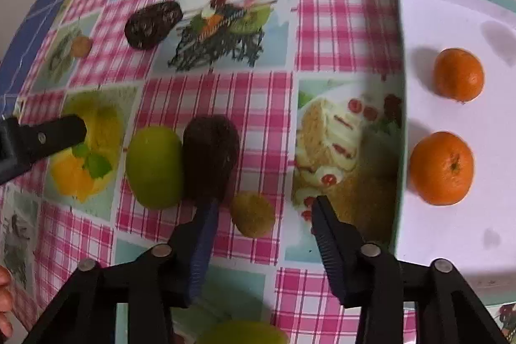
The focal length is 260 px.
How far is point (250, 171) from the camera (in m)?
0.155
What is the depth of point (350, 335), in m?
0.110
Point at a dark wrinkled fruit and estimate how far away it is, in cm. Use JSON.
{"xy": [146, 27], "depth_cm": 18.3}
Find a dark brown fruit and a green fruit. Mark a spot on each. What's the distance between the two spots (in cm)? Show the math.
Dark brown fruit: pixel (211, 142), depth ~ 13.5 cm
Green fruit: pixel (153, 165), depth ~ 13.3 cm
Difference across the image ~ 3.6 cm
Depth difference = 13.5 - 13.3 = 0.2 cm
Distance = sqrt(difference across the image**2 + depth difference**2) = sqrt(3.6**2 + 0.2**2) = 3.6 cm
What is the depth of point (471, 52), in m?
0.140
